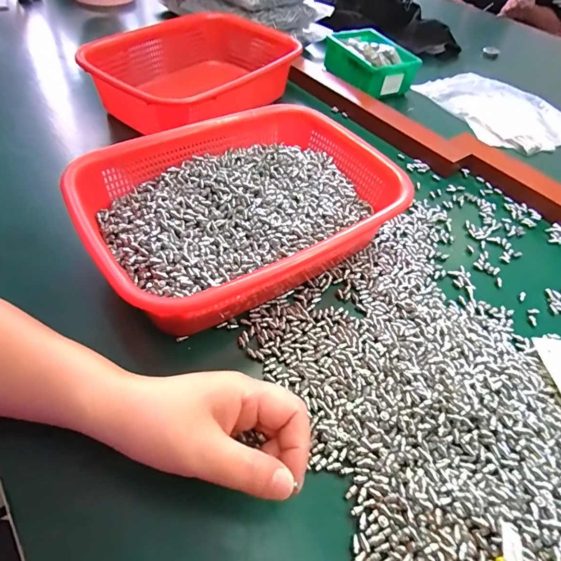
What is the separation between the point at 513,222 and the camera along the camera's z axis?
45.1 cm

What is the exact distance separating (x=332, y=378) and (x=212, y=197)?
0.21 m

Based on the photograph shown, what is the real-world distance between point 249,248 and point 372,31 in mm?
574

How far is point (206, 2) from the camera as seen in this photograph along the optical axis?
2.233ft

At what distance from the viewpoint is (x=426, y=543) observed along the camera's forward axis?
229mm

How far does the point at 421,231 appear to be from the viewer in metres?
0.42

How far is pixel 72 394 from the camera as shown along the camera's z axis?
0.661ft

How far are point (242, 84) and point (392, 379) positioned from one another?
0.40 metres

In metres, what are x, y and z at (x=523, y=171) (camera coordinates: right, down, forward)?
(0.310, -0.139, 0.493)

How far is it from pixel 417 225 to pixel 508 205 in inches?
5.31

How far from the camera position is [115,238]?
0.32 m

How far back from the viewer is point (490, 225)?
1.449 ft

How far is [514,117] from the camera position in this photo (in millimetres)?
594

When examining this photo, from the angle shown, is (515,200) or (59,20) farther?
(59,20)

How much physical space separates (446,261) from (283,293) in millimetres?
184

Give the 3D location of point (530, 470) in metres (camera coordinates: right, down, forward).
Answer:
(0.169, 0.130, 0.261)

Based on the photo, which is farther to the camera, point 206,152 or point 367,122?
point 367,122

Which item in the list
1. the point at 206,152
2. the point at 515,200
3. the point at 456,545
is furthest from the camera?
the point at 515,200

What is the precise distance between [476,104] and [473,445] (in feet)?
1.81

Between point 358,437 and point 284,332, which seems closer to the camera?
point 358,437

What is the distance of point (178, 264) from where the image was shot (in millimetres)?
300

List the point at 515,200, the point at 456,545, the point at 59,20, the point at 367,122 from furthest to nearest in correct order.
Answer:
the point at 59,20 > the point at 367,122 > the point at 515,200 > the point at 456,545

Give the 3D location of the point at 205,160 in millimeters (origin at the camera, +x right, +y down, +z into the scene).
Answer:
(-80, -126, 388)
